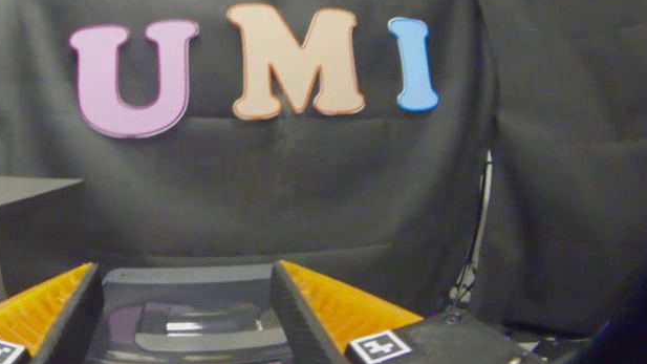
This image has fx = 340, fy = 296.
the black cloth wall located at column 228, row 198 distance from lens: 65.9 centimeters.
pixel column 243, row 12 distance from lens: 62.2 centimeters.
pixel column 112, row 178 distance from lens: 55.8 centimeters.
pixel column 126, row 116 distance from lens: 55.4 centimeters.
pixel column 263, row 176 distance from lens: 68.9 centimeters.
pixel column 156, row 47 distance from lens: 56.2 centimeters.
